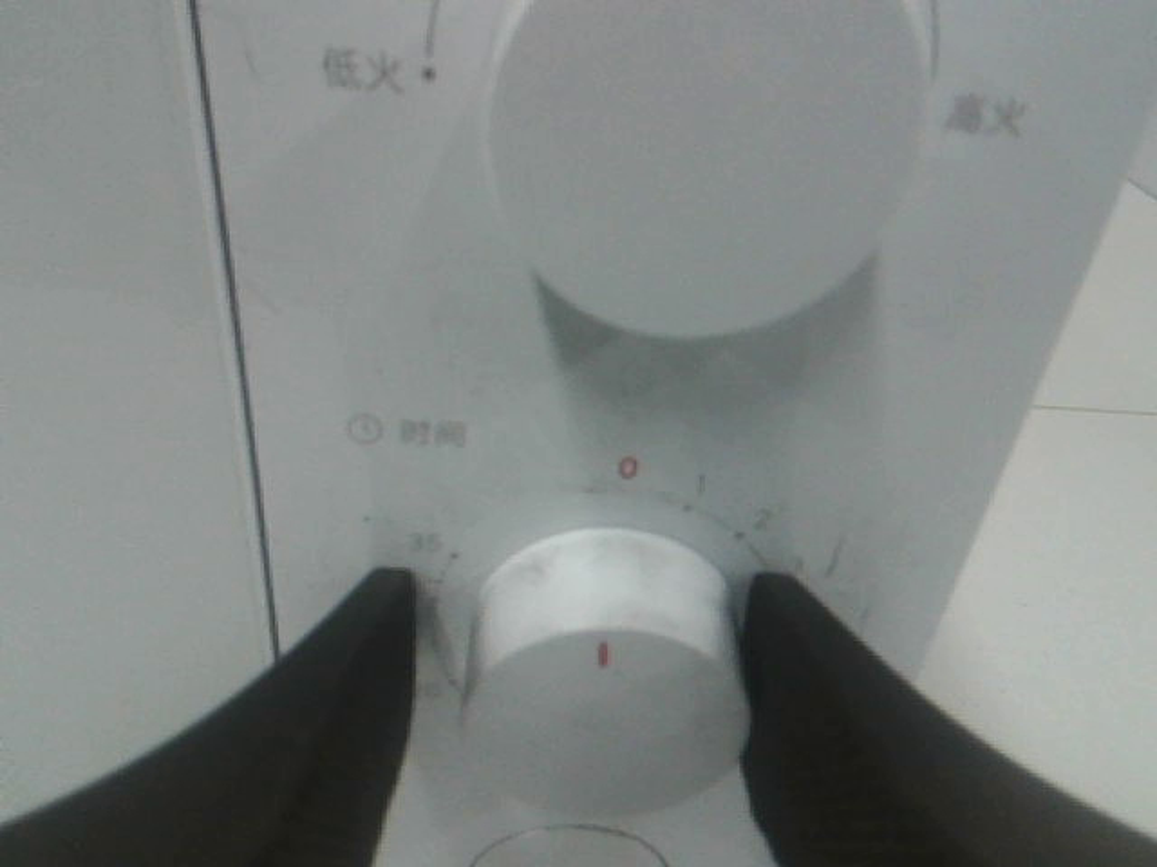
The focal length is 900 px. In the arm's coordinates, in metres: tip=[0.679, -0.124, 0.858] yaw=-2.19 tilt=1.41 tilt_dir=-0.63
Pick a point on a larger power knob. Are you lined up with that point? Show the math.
Larger power knob: at (705, 147)
Where the gripper would land, going straight down: (580, 634)
Offset right in the image ≈ 0.003 m
Offset up in the image ≈ -0.013 m (measured in the arm's xy plane; from this camera angle, the point appears above the landing spot)
Image right, in the arm's axes = (cos(yaw), sin(yaw)) = (cos(-2.19), sin(-2.19)) = (-0.580, -0.814)
Image up, in the arm's axes = (-sin(yaw), cos(yaw)) = (0.814, -0.580)
Move = offset right × image right + offset up × image up = 0.003 × (-0.580, -0.814) + (-0.013) × (0.814, -0.580) = (-0.012, 0.005) m
New position = tip + move = (0.679, -0.124) + (-0.012, 0.005) = (0.667, -0.119) m
Distance to move = √((-0.012)² + 0.005²) = 0.013 m
Lined up (within 0.02 m)? 0.013 < 0.02, so yes
